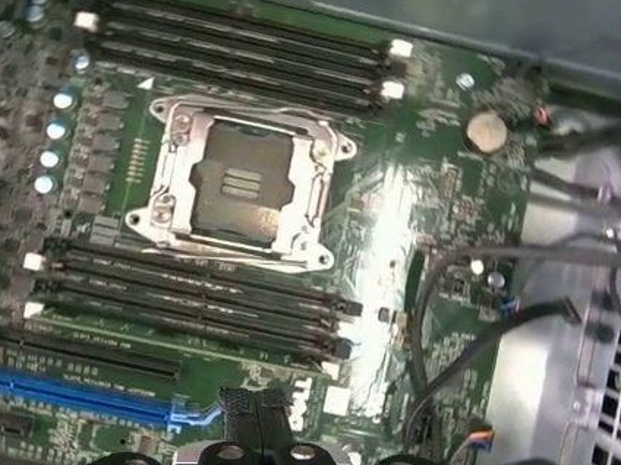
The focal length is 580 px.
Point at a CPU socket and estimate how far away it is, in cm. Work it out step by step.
Location: (245, 170)
Edge pixels: (230, 261), (251, 107)
Size in pixels = √((251 - 230)² + (261 - 107)²) = 155 px
True size ≈ 7.6 cm
Depth = focal length · true size / size in pixels = 580 · 7.6 / 155 = 28.4 cm
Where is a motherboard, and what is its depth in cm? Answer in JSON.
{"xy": [186, 189], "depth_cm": 27.7}
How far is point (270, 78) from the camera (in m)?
0.29
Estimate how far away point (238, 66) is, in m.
0.29
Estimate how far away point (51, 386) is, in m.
0.27
